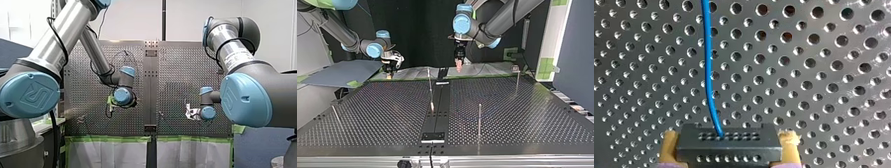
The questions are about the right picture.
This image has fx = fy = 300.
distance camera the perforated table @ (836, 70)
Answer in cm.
Depth: 24.1 centimetres.
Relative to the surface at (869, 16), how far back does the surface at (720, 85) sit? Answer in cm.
It's 5.2 centimetres deeper.
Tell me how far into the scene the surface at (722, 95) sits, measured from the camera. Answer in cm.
27.4 centimetres from the camera.
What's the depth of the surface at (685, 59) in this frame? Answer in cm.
It's roughly 26.5 centimetres from the lens.
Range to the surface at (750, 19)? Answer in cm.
Estimated at 23.7 centimetres.
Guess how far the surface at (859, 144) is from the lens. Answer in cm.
It's about 26.8 centimetres away.
